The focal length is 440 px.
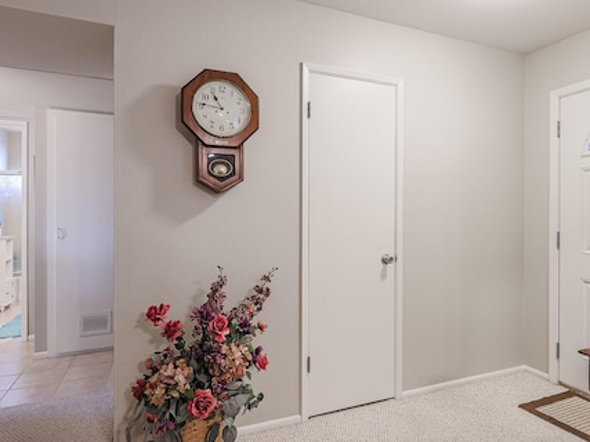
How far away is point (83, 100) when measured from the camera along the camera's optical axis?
12.5 ft

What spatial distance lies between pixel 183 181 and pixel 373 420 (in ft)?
5.57

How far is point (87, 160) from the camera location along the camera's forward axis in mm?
3960

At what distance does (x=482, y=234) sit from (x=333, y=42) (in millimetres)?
1657

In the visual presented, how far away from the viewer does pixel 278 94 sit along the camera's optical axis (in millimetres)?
2430

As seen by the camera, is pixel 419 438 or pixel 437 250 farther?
pixel 437 250

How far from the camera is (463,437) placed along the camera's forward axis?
7.35ft

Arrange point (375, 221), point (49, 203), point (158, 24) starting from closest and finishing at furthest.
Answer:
point (158, 24) < point (375, 221) < point (49, 203)

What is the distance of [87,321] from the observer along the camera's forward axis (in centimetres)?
393

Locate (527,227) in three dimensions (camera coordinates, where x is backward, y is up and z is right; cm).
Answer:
(-314, -5, 174)

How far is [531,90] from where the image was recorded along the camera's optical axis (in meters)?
3.11

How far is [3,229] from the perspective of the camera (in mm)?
6948

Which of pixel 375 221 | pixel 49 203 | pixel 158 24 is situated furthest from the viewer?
pixel 49 203

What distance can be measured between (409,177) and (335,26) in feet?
3.35

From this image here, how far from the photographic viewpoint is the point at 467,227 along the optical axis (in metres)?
2.96

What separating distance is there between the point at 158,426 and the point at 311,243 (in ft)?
3.88

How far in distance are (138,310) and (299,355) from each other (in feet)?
2.96

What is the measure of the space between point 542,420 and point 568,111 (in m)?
1.98

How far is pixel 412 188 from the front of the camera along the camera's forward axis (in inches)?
110

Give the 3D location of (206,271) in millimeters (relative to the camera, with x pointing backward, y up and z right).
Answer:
(-2283, -261, -450)

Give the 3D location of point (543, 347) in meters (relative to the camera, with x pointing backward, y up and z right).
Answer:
(-3.00, -0.91, 1.79)

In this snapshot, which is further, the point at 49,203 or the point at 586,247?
the point at 49,203

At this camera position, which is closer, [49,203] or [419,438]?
[419,438]
